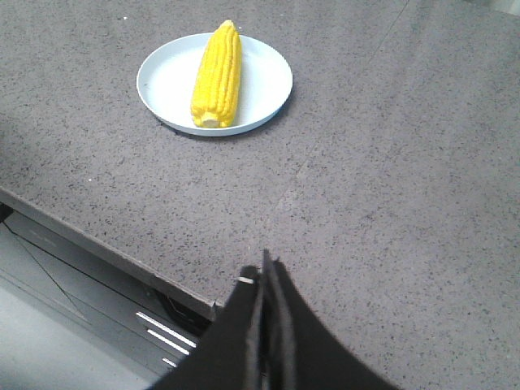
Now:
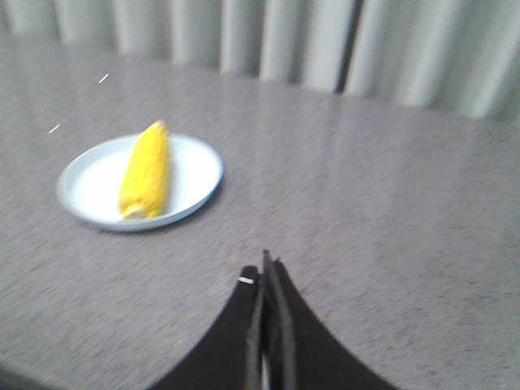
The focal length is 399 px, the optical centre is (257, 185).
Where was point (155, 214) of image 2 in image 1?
[227, 124]
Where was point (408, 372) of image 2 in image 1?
[463, 304]
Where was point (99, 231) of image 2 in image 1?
[176, 132]
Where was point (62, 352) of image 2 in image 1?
[148, 243]
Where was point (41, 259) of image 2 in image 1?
[124, 155]
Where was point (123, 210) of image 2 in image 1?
[195, 117]
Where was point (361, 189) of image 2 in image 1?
[442, 113]
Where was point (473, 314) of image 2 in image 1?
out of view
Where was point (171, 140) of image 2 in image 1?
[242, 42]
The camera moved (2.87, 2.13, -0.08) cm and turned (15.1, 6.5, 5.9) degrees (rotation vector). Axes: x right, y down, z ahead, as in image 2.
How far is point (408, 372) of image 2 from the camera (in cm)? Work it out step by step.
Same point in image 1: (463, 304)
Lens distortion: small
With the camera's turn undone = (463, 304) rotated by (-15.1, -6.5, -5.9) degrees = (445, 398)
Shift in x = 445 - 408 = 37 px
Pixels from centre = 445 - 257 = 188 px
Depth = (focal length * move right - pixels from centre * move ahead) / shift = (399 * 2.87 - 188 * (-0.08)) / 37 = (1145.13 - (-15.04)) / 37 = 1160.17 / 37 = 31.4 cm
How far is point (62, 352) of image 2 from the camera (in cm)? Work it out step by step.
Same point in image 1: (148, 243)
Lens distortion: small
With the camera's turn undone = (148, 243) rotated by (-15.1, -6.5, -5.9) degrees = (99, 378)
Shift in x = 99 - 62 = 37 px
Pixels from centre = 99 - 257 = -158 px
Depth = (focal length * move right - pixels from centre * move ahead) / shift = (399 * 2.87 - (-158) * (-0.08)) / 37 = (1145.13 - 12.64) / 37 = 1132.49 / 37 = 30.6 cm
